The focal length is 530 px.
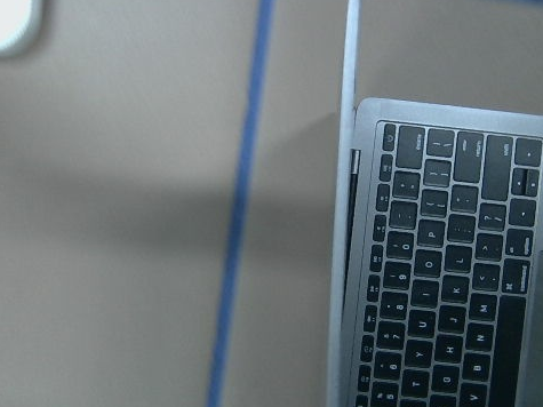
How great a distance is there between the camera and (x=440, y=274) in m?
0.309

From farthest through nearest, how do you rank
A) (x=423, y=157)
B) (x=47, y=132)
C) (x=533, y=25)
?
(x=47, y=132) → (x=533, y=25) → (x=423, y=157)

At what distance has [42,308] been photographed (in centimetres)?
36.5

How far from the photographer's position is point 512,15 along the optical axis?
0.332 m

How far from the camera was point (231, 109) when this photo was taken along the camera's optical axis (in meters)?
0.347

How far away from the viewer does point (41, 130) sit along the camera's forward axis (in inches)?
14.20

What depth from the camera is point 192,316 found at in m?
0.355

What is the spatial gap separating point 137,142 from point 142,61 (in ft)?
0.176

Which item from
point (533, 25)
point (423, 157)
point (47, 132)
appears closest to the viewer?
point (423, 157)

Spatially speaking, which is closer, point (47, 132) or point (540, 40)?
point (540, 40)

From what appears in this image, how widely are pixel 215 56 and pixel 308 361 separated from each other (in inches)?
8.22

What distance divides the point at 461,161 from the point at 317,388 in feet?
0.568

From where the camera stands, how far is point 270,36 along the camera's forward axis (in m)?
0.343

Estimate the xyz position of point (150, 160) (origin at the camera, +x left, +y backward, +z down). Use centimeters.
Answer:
(8.0, -35.5, -2.8)

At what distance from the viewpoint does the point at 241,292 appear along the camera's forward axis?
13.86 inches

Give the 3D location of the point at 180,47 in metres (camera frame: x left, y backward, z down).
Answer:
(0.060, -0.350, -0.103)

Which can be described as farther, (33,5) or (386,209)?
(33,5)

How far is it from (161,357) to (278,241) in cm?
11.0

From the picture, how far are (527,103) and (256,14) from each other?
0.184m

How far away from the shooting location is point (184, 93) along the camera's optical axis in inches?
13.80

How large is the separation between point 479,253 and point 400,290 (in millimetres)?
52

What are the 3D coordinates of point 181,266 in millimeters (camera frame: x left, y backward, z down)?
(59, -354, 42)
